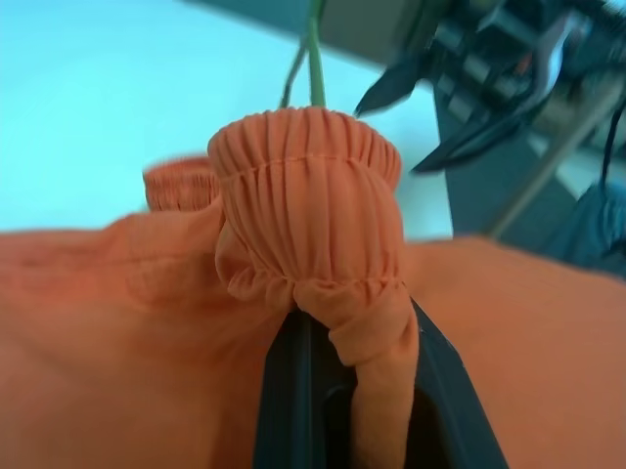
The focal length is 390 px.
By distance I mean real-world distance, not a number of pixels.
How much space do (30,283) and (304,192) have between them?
0.418 ft

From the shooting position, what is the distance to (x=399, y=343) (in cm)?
6.1

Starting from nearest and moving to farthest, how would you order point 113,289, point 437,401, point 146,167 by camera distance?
1. point 437,401
2. point 113,289
3. point 146,167

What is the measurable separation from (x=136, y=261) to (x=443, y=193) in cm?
25.8

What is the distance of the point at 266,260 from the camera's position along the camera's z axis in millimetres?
71

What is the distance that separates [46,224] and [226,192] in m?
0.184

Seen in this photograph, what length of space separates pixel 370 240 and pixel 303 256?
0.45 inches

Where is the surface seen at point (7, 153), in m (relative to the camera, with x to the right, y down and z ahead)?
(-0.193, -0.052, 0.241)

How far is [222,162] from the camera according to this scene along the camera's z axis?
0.241ft

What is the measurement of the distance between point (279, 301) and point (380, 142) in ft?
0.118

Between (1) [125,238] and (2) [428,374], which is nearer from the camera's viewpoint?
(2) [428,374]

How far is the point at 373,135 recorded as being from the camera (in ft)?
0.242

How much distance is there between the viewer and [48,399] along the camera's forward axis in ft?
0.400

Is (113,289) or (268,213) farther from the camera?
(113,289)

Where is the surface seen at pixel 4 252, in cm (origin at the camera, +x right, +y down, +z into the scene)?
(-11.9, 0.7, 14.7)

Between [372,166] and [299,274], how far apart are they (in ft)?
0.078

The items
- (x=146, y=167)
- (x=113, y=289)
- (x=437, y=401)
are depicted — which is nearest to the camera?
(x=437, y=401)

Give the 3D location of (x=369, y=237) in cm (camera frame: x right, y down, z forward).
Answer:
(0.9, 0.0, 6.4)

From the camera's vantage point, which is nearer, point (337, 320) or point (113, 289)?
point (337, 320)

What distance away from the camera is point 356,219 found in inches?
2.55

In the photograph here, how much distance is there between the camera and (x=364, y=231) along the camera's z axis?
0.065m

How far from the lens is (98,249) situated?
0.145 m

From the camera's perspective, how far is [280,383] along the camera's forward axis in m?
0.060
